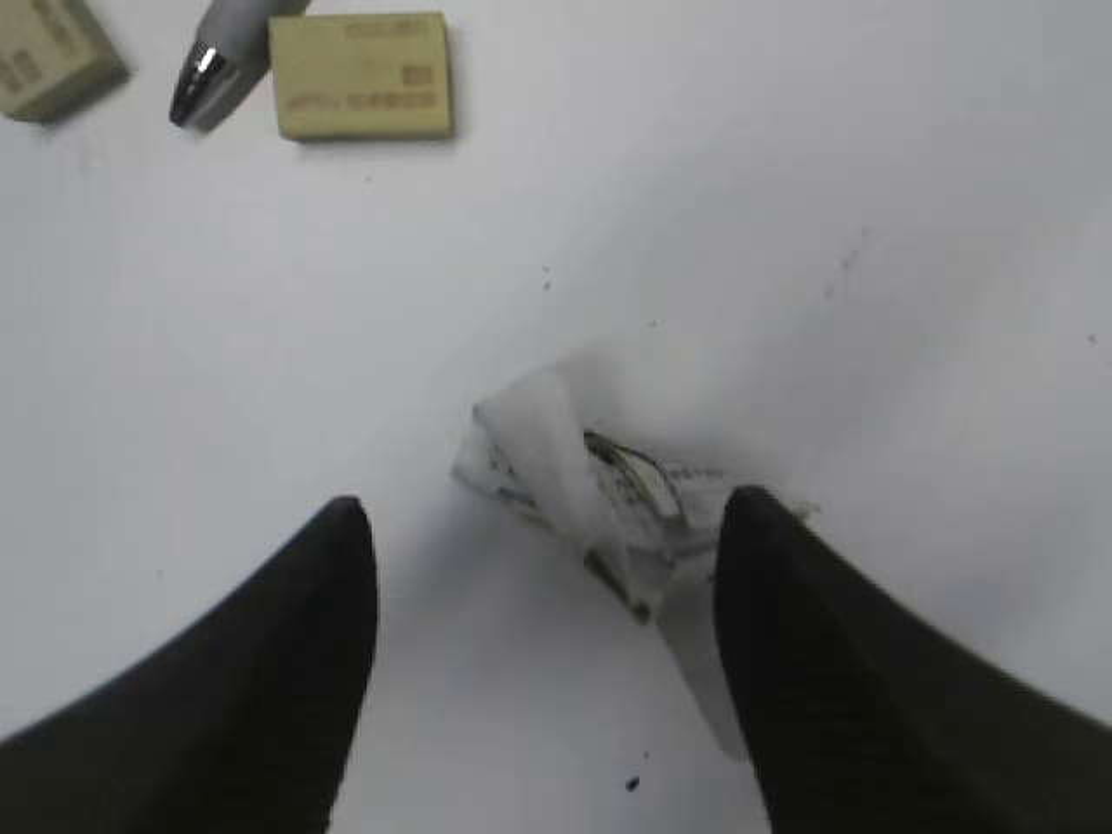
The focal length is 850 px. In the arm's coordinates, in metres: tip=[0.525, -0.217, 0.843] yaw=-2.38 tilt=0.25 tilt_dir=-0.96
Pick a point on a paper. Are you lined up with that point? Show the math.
Paper: pixel (600, 487)
Going straight down, the gripper lands at: (540, 497)
Offset right in the image: about 0.011 m
Offset up in the image: about 0.002 m
Image right, in the arm's axes = (cos(yaw), sin(yaw)) = (cos(-2.38), sin(-2.38)) = (-0.724, -0.690)
Image up, in the arm's axes = (-sin(yaw), cos(yaw)) = (0.690, -0.724)
Move = offset right * image right + offset up * image up = 0.011 * (-0.724, -0.690) + 0.002 * (0.690, -0.724) = (-0.007, -0.009) m
Target = tip + move = (0.525, -0.217) + (-0.007, -0.009) = (0.518, -0.226) m
Distance to move = sqrt((-0.007)^2 + (-0.009)^2) = 0.011 m
Lined up (within 0.02 m)? 0.011 < 0.02, so yes
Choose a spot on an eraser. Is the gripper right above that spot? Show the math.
Eraser: pixel (362, 75)
Going straight down, the gripper lands at: (540, 497)
Offset right in the image: about -0.031 m
Offset up in the image: about 0.074 m
Image right, in the arm's axes = (cos(yaw), sin(yaw)) = (cos(-2.38), sin(-2.38)) = (-0.724, -0.690)
Image up, in the arm's axes = (-sin(yaw), cos(yaw)) = (0.690, -0.724)
Move = offset right * image right + offset up * image up = -0.031 * (-0.724, -0.690) + 0.074 * (0.690, -0.724) = (0.074, -0.032) m
Target = tip + move = (0.525, -0.217) + (0.074, -0.032) = (0.599, -0.249) m
Distance to move = sqrt(0.074^2 + (-0.032)^2) = 0.081 m
Lined up (within 0.02 m)? 0.081 >= 0.02, so no
